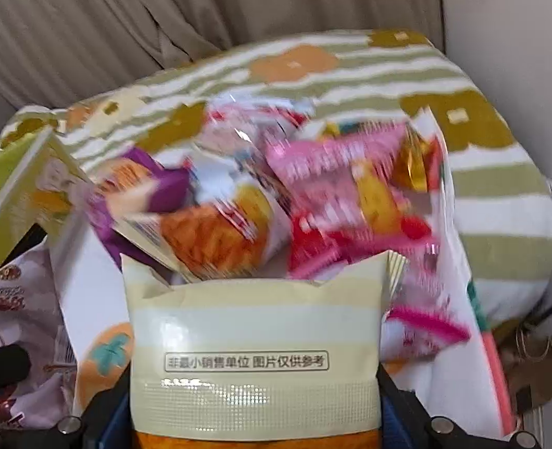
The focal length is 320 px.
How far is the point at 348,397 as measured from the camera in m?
0.07

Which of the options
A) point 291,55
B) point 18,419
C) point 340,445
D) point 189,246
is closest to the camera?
point 340,445

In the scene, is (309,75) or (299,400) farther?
(309,75)

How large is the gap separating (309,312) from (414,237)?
0.485ft

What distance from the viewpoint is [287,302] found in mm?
80

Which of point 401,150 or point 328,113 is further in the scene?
point 328,113

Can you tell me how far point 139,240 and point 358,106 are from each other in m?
0.64

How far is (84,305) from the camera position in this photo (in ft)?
0.91

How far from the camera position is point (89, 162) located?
88.8 cm

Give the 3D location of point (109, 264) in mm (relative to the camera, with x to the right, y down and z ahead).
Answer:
(-175, 37, 304)

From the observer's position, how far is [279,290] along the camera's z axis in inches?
3.21

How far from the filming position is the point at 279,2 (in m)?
1.07

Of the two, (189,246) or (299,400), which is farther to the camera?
(189,246)

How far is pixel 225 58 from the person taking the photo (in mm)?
1074

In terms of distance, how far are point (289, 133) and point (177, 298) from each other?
239mm

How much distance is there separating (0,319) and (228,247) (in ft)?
0.49

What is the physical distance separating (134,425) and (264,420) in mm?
36

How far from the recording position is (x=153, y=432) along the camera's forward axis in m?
0.07

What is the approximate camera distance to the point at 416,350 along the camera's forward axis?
0.559 ft

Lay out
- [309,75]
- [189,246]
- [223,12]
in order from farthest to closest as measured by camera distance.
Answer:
[223,12], [309,75], [189,246]

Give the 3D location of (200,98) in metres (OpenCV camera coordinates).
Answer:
(-0.222, -0.394, 0.919)

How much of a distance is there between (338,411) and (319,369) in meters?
0.01

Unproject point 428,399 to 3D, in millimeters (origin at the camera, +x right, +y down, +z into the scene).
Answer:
(95, 99, 155)
